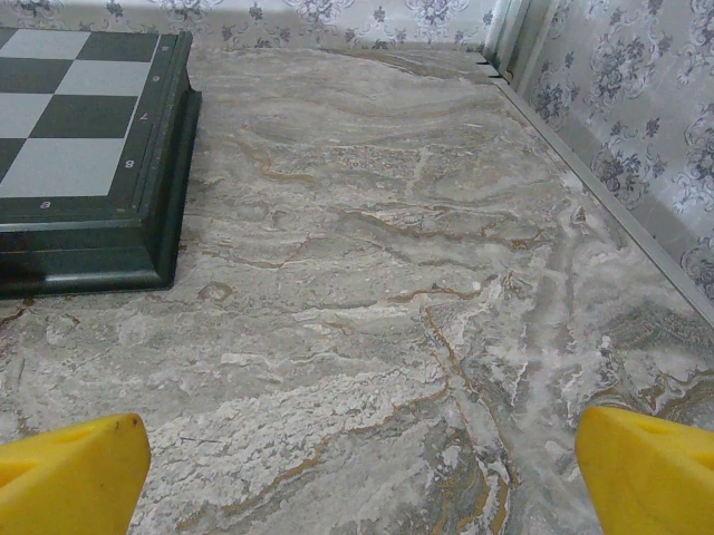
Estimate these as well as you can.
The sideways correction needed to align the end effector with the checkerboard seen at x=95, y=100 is one hundred thirty-two millimetres to the left.
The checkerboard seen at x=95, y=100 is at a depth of two hundred sixteen millimetres.
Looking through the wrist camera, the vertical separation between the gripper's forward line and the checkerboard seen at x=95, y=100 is fifty-six millimetres up.
